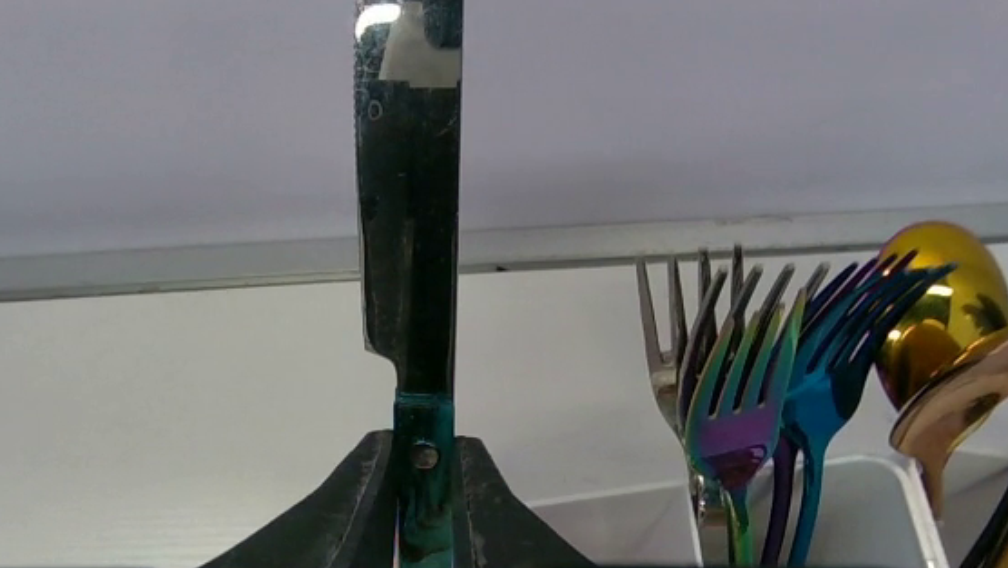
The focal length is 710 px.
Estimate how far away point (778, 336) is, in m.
0.157
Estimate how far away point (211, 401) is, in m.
0.334
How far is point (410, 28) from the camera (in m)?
0.110
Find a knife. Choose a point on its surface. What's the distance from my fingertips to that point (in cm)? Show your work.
Where the fingertips would meet: at (424, 451), depth ≈ 14.9 cm
Knife: at (408, 13), depth ≈ 11.0 cm
Ahead = object depth - fingertip depth = 11.0 - 14.9 = -3.9 cm
Right of the fingertips ≈ -0.1 cm
Down from the fingertips ≈ -7.2 cm
Total distance = sqrt(ahead^2 + right^2 + down^2) = sqrt((-3.9)^2 + (-0.1)^2 + (-7.2)^2) = 8.2 cm
